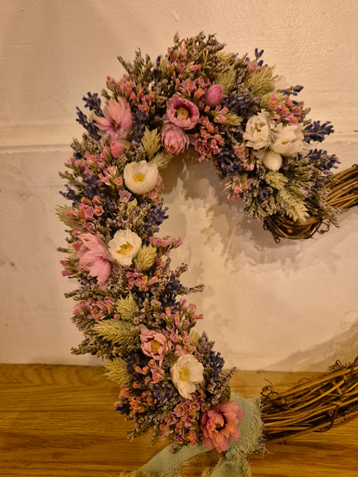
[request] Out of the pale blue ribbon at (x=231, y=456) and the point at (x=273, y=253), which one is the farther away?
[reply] the point at (x=273, y=253)
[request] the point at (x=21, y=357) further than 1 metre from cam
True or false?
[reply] false
